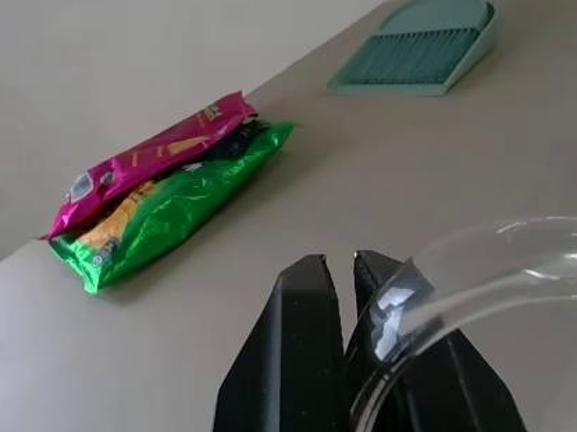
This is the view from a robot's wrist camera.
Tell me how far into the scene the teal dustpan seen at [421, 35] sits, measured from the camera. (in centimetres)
49.3 cm

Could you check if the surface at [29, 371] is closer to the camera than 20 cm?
nope

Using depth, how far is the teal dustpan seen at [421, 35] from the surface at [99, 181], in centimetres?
30.7 cm

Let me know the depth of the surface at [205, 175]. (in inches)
16.3 in

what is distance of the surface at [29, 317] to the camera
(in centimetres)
39.2 cm

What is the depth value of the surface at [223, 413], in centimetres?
6.4 cm

